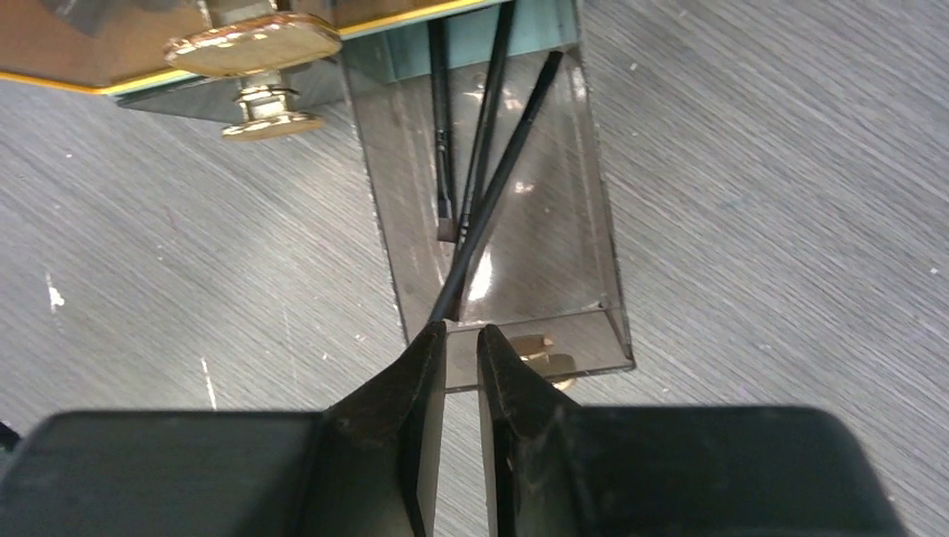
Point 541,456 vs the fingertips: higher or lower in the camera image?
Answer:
Lower.
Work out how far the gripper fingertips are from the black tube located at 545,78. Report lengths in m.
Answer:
0.124 m.
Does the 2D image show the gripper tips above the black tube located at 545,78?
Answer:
No.
